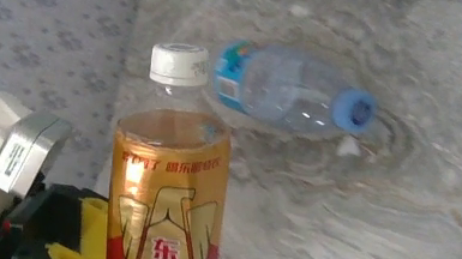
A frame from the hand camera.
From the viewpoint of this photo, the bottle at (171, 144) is 240 millimeters away.
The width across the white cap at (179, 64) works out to 29 millimeters.
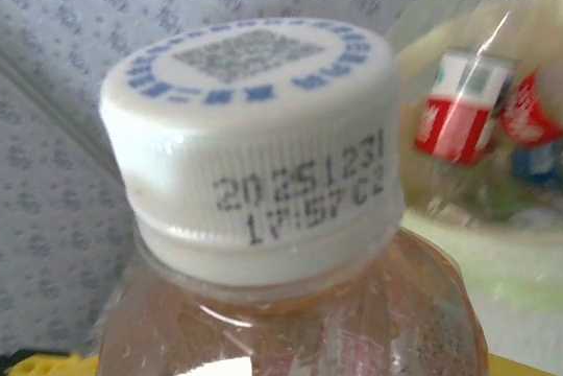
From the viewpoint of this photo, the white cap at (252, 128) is 53 millimeters away.
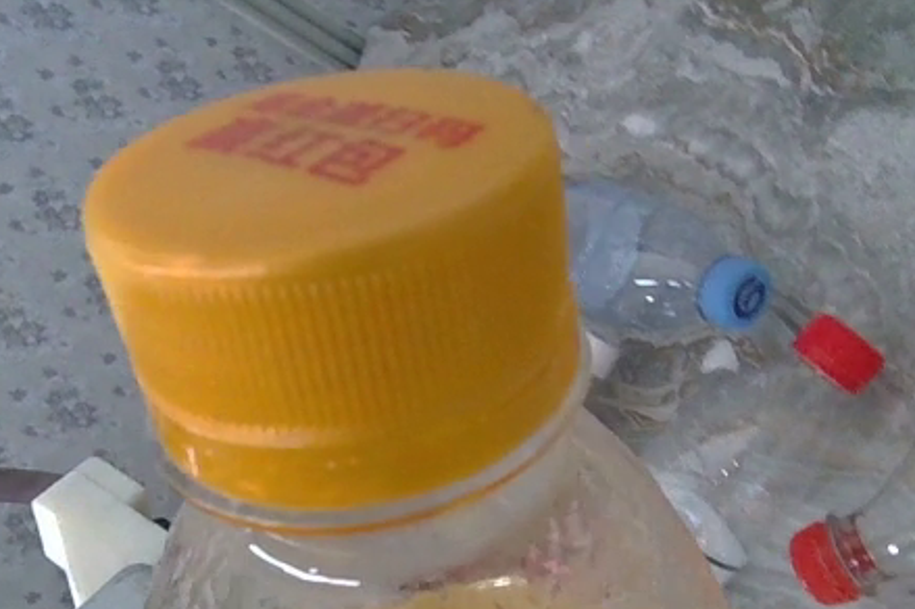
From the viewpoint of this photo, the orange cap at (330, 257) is 53 millimeters away.
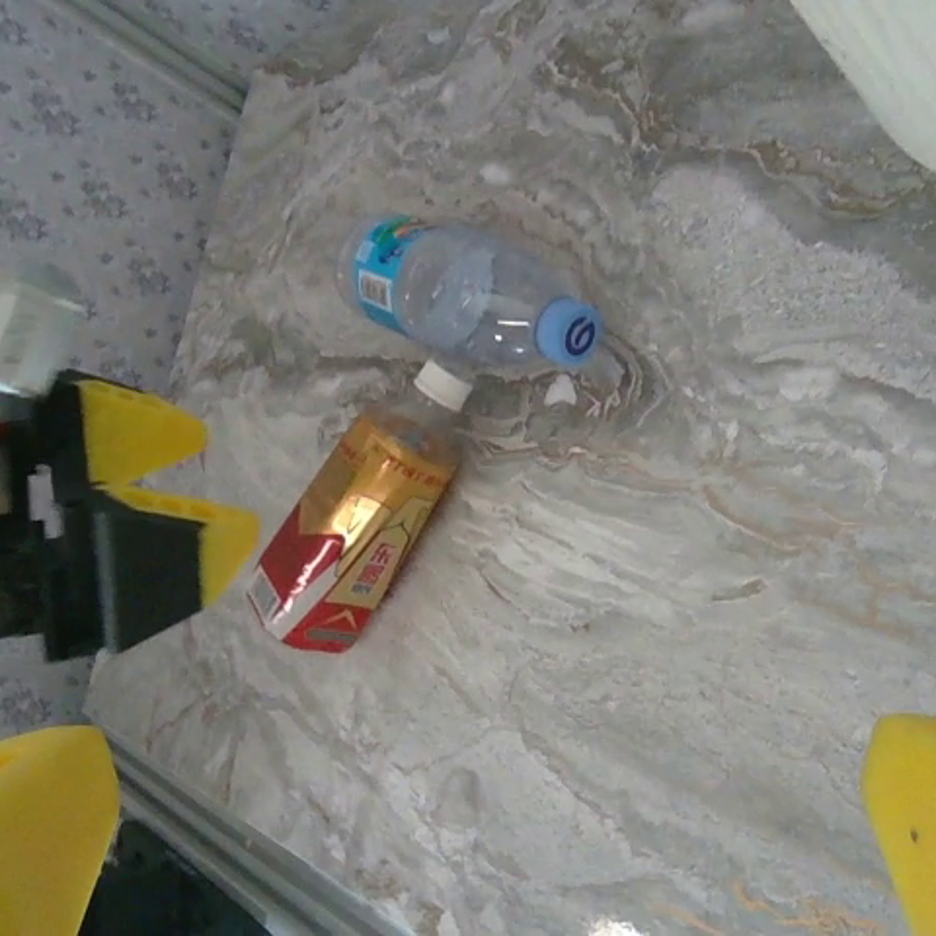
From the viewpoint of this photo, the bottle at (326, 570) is 421 millimeters away.
